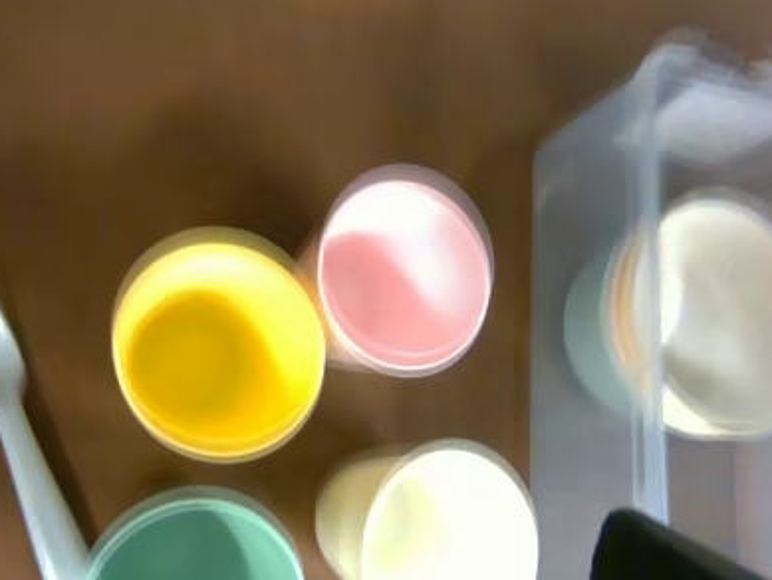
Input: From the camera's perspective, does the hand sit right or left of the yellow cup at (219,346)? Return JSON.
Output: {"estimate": "right"}
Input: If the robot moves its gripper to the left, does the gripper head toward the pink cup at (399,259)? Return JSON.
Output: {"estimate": false}
